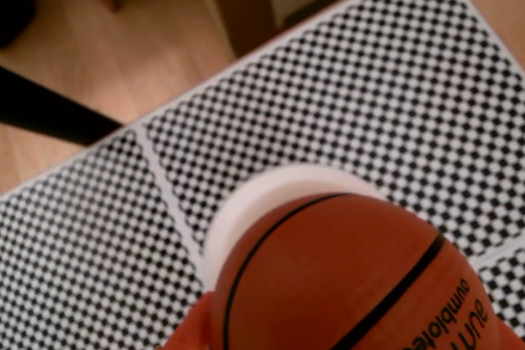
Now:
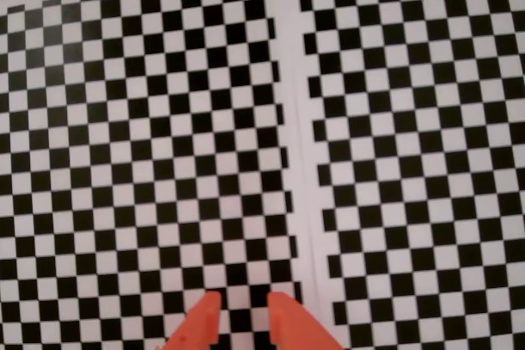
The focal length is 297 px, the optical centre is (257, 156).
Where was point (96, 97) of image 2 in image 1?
out of view
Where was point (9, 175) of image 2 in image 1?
out of view
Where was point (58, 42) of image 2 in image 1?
out of view
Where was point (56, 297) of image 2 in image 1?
out of view
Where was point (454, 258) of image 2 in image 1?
out of view
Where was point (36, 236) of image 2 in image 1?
out of view
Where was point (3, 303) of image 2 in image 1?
out of view
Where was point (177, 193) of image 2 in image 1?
out of view
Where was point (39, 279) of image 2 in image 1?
out of view
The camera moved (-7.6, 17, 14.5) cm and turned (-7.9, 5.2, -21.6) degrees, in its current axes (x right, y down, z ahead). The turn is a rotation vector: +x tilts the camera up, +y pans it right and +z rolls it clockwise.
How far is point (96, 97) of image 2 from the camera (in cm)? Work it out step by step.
Same point in image 1: out of view, so can't triangulate
Depth: about 10.3 cm
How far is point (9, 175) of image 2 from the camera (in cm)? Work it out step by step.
Same point in image 1: out of view, so can't triangulate
Depth: about 10.4 cm
